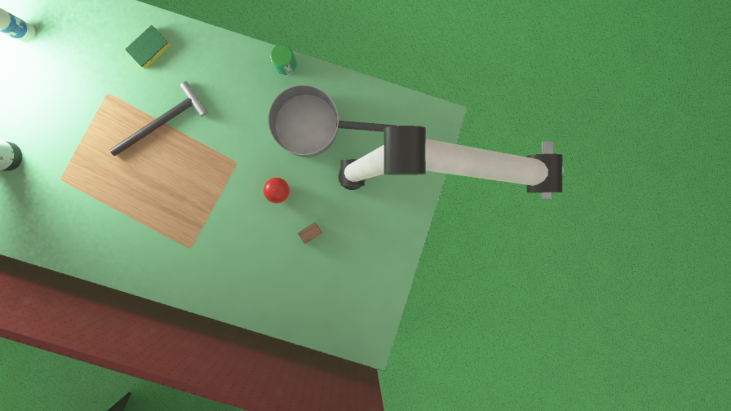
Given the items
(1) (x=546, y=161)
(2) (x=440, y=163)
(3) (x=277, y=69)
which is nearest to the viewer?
(2) (x=440, y=163)

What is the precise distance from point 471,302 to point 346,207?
0.95 metres

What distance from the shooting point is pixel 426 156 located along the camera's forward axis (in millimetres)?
788

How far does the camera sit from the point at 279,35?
2230mm

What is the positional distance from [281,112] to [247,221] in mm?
346

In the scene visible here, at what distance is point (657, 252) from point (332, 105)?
1.66 metres

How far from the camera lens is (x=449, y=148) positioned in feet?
2.68

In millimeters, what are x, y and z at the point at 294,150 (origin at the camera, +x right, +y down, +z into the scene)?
(-215, -168, 1580)

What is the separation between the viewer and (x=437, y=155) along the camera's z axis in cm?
80.0

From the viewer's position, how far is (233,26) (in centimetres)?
222.3

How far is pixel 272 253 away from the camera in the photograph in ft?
5.20

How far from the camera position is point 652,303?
229.3 centimetres

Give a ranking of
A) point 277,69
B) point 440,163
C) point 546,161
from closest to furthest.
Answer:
point 440,163
point 546,161
point 277,69

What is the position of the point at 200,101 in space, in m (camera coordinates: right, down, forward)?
(-0.495, -0.312, 1.554)

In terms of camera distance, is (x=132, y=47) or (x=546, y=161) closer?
(x=546, y=161)

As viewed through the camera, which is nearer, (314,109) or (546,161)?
(546,161)

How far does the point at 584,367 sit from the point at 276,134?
1.71 meters

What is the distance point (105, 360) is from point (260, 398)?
0.38 m

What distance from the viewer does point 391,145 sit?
77.3cm

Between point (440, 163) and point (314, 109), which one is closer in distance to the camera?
point (440, 163)

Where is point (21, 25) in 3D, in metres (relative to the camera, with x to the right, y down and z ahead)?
(-0.988, -0.517, 1.490)

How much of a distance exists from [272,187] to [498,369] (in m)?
1.38

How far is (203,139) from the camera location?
1.57 metres
